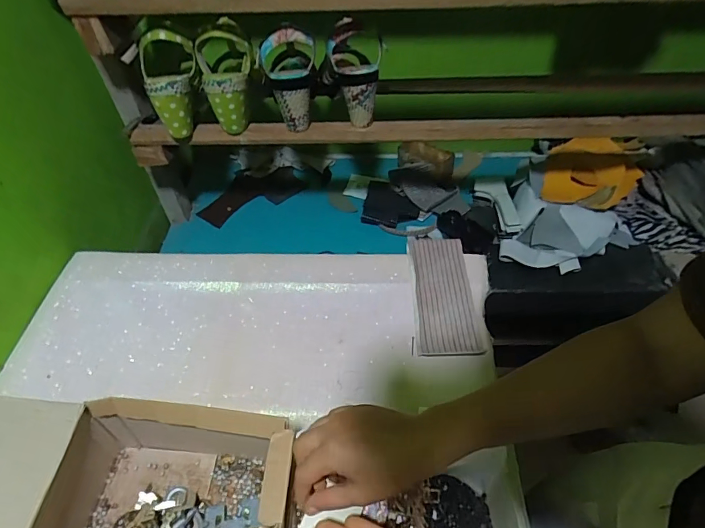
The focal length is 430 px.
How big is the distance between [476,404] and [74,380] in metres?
0.473

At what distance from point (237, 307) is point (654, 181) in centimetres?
78.5

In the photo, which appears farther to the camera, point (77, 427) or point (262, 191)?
point (262, 191)

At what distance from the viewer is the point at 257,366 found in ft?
1.751

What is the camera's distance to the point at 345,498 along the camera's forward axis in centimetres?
32.5

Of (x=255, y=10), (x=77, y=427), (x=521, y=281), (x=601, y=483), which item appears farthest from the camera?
(x=521, y=281)

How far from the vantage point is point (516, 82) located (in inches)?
30.23

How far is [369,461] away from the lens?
1.049ft

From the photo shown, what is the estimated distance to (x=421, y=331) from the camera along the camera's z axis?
54.4 cm

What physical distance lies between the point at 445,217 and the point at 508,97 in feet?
0.803

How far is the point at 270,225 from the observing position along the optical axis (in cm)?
90.5

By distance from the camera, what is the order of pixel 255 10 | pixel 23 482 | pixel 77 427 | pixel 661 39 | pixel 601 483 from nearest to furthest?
1. pixel 23 482
2. pixel 77 427
3. pixel 601 483
4. pixel 255 10
5. pixel 661 39

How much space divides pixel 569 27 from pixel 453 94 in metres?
0.250

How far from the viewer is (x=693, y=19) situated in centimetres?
82.8

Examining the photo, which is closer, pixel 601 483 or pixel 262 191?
pixel 601 483

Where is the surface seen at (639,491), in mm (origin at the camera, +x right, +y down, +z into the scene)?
(253, 201, 375)

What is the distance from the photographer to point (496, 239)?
31.73 inches

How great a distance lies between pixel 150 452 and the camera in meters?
0.456

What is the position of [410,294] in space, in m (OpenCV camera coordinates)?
(0.080, 0.042, 0.587)

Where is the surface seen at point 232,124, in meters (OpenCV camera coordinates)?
(-0.183, -0.212, 0.646)

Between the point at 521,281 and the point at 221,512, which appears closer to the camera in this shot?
the point at 221,512

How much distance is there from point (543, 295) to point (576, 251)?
0.338 feet

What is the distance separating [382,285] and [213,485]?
310mm
